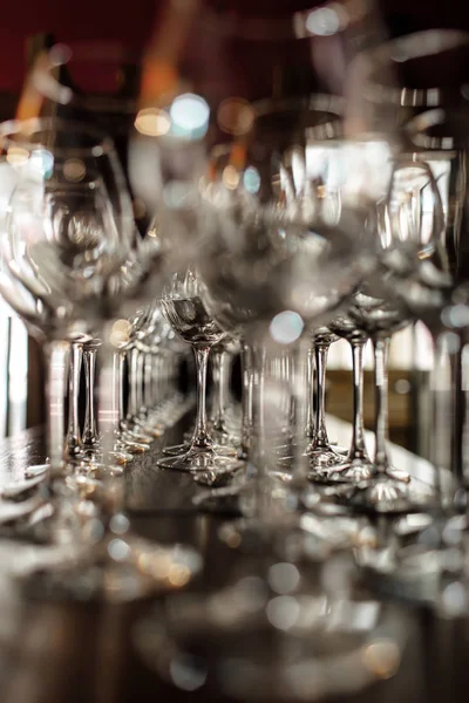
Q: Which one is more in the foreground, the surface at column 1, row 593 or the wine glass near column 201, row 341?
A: the surface at column 1, row 593
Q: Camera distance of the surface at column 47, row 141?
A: 79 cm
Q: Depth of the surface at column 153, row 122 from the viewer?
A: 71 cm
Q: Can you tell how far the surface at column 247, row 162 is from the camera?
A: 73 cm
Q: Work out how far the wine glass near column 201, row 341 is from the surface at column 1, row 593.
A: 51 cm
